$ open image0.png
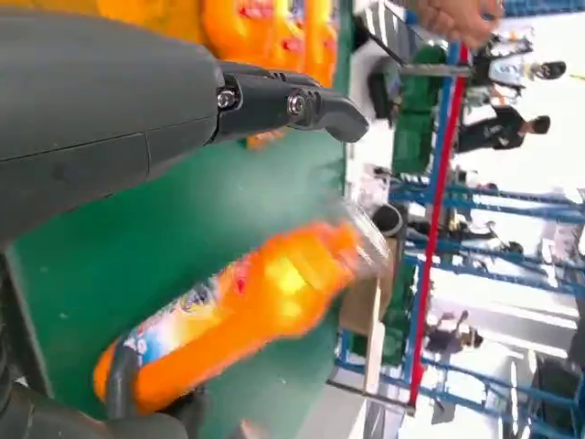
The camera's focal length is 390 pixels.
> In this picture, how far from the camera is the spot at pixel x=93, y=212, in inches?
The range from the camera to the spot at pixel x=93, y=212 is 13.8 in.
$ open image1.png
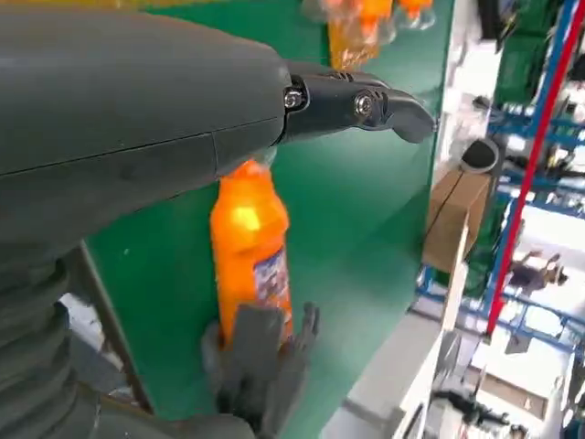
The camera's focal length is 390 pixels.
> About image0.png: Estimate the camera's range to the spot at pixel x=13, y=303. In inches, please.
Looking through the camera, the spot at pixel x=13, y=303 is about 11.7 in away.
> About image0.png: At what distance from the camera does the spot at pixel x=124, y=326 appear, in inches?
The spot at pixel x=124, y=326 has a depth from the camera of 16.1 in.
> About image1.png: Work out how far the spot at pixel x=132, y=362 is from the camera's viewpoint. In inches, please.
The camera sees the spot at pixel x=132, y=362 at a depth of 15.7 in.
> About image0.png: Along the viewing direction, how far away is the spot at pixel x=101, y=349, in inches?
The spot at pixel x=101, y=349 sits 15.1 in from the camera.
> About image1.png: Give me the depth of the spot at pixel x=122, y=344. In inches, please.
The distance from the camera to the spot at pixel x=122, y=344 is 15.0 in.
